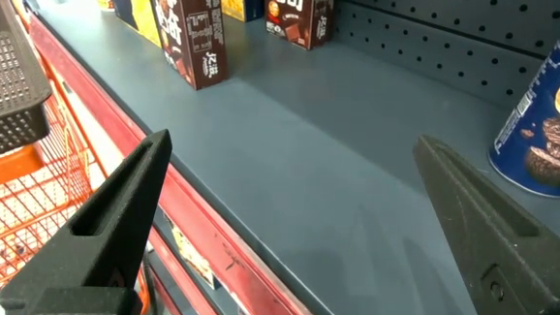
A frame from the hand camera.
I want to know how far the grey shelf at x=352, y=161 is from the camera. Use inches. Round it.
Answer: about 11 in
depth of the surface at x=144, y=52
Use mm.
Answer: about 417 mm
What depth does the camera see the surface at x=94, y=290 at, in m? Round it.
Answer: about 0.06 m
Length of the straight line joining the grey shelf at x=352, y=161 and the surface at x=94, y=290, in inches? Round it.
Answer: about 10 in
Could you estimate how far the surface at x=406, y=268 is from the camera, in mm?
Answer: about 214 mm
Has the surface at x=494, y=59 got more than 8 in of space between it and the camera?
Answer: yes
